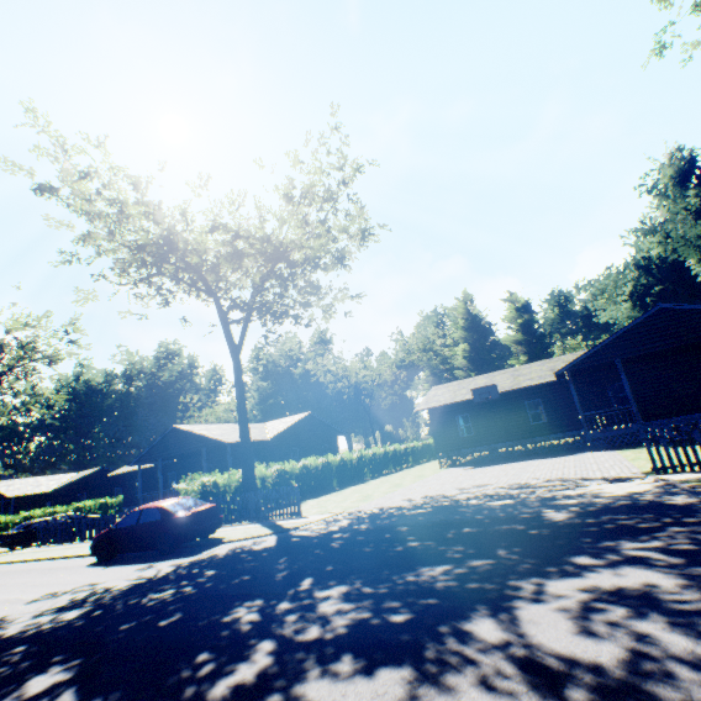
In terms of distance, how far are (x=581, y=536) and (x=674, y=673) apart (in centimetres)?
409

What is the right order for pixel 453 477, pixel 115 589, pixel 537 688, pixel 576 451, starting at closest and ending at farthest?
pixel 537 688, pixel 115 589, pixel 453 477, pixel 576 451

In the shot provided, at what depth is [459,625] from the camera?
444cm

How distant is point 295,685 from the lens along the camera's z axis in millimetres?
3881

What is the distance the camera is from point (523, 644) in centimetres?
380

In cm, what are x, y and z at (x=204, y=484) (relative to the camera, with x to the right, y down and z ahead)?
(-713, 656, 1960)

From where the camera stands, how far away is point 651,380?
24024 millimetres

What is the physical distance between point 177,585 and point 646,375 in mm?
27242

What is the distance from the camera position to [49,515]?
145 ft

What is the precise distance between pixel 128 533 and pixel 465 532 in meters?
11.6

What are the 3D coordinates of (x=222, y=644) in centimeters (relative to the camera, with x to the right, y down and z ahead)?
(-162, 376, 515)

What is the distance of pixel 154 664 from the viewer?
16.3 feet

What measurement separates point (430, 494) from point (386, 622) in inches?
465

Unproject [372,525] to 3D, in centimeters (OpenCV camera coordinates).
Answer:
(63, 500, 1139)

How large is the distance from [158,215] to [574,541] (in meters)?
21.5

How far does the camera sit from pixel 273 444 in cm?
3299

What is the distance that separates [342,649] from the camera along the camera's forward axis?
173 inches

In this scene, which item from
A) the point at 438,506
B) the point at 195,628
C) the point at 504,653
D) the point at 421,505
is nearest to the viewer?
the point at 504,653

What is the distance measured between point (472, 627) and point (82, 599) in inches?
359

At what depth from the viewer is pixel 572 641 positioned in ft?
12.1

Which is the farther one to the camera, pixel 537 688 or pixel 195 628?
pixel 195 628

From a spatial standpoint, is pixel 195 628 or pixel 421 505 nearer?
pixel 195 628

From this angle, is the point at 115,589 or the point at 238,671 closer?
the point at 238,671
